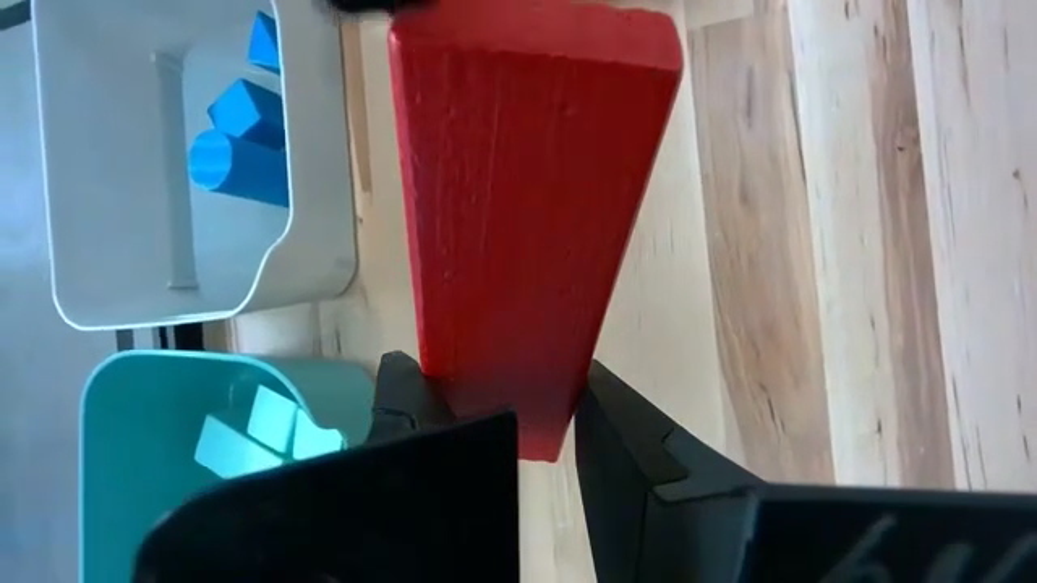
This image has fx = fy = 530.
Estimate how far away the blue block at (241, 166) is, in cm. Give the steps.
Physical size: about 2.8 cm
Opposite edges: (235, 194), (248, 141)
Size in pixels = sqrt((248 - 235)^2 + (194 - 141)^2) = 55 px
Distance = focal length * physical size / size in pixels = 530 * 2.8 / 55 = 27.0 cm
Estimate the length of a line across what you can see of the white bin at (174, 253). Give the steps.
Physical size: about 15.3 cm
Opposite edges: (45, 166), (347, 145)
Size in pixels = sqrt((347 - 45)^2 + (166 - 145)^2) = 303 px
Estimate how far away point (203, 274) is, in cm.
33.4
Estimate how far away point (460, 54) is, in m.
0.051
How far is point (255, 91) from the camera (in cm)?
28.9
